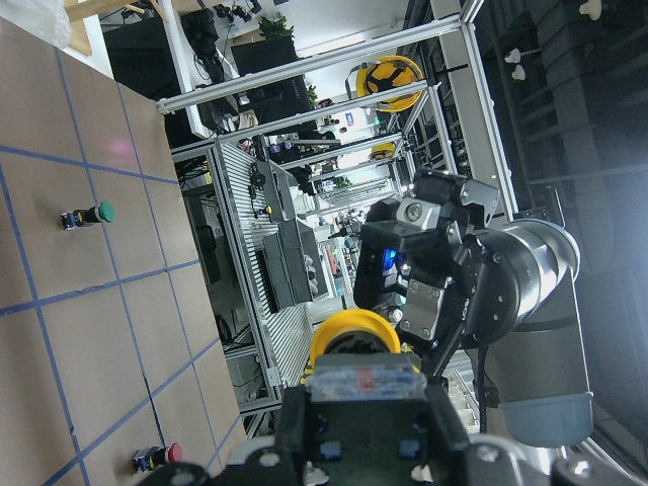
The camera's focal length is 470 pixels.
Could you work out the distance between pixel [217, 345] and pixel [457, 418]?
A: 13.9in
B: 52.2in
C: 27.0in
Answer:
B
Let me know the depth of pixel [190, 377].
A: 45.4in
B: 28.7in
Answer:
A
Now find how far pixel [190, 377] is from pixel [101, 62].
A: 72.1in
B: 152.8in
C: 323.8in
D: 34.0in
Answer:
D
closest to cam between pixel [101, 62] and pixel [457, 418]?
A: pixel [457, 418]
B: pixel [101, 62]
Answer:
A
